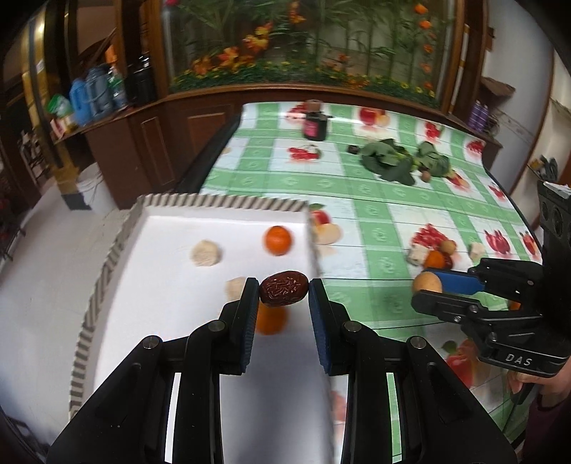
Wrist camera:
Question: Would point 396,211 be farther from the viewpoint than point 108,265?
A: Yes
B: No
Answer: A

Question: Would point 337,311 be farther from the viewpoint than point 272,54?
A: Yes
B: No
Answer: B

Question: Would point 188,152 be farther from the viewpoint than point 245,81?
A: No
B: Yes
Answer: B

Question: From where this photo was taken, how far away is point 198,91?
A: 97 centimetres
B: 143 centimetres
Answer: A

Question: How far is point 108,265 from point 245,81?
A: 66 centimetres
B: 37 centimetres
C: 119 centimetres
D: 21 centimetres
Answer: C

